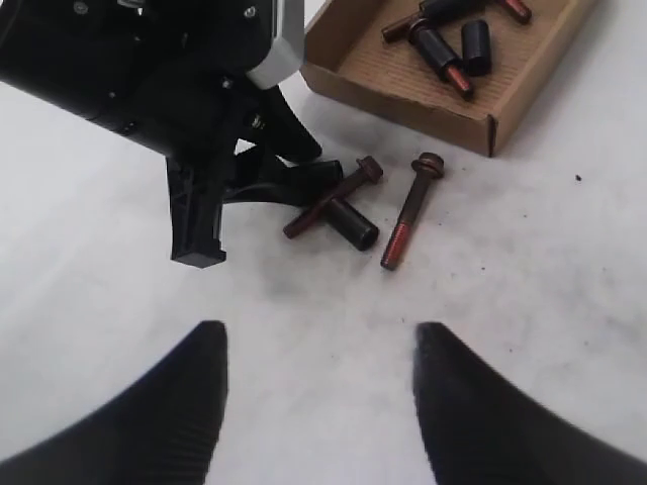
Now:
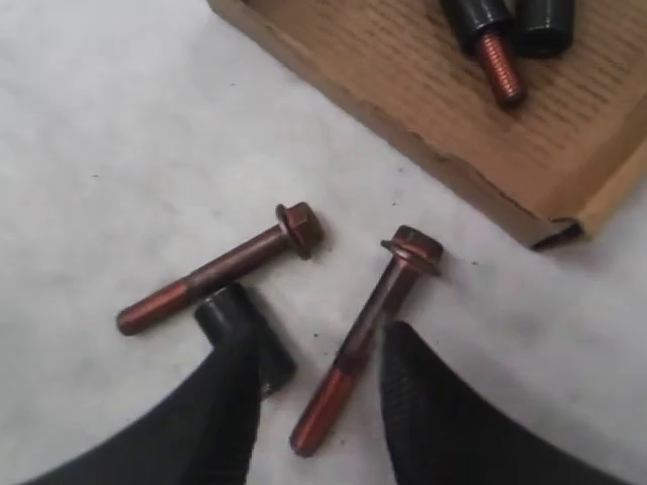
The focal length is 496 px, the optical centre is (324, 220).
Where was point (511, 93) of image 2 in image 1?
[465, 89]
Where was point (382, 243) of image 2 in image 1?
[413, 164]
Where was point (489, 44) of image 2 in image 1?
[451, 71]
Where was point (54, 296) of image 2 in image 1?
[244, 233]
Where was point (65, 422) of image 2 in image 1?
[258, 288]
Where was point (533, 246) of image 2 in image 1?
[489, 154]
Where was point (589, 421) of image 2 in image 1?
[533, 225]
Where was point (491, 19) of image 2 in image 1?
[449, 59]
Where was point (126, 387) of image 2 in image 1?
[289, 265]
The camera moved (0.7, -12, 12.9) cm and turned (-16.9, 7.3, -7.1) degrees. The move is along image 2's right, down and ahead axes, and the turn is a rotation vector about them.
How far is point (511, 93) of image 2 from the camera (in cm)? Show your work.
Match in image 1: (465, 89)
Lens distortion: small
With the camera's turn undone = (465, 89) rotated by (16.9, -7.3, 7.1) degrees = (438, -61)
Parallax in y = -61 - 93 = -154 px
Pixels from centre = -61 - 220 = -281 px
Depth = (focal length · move down - pixels from centre · move ahead) / parallax = (496 · (-12) - (-281) · 12.9) / (-154) = (-5952 - (-3624.9)) / (-154) = -2327.1 / (-154) = 15.1 cm
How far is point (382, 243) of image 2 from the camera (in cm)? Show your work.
Match in image 1: (413, 164)
Lens distortion: small
With the camera's turn undone = (413, 164) rotated by (16.9, -7.3, 7.1) degrees = (369, 17)
Parallax in y = 17 - 243 = -226 px
Pixels from centre = 17 - 220 = -203 px
Depth = (focal length · move down - pixels from centre · move ahead) / parallax = (496 · (-12) - (-203) · 12.9) / (-226) = (-5952 - (-2618.7)) / (-226) = -3333.3 / (-226) = 14.7 cm
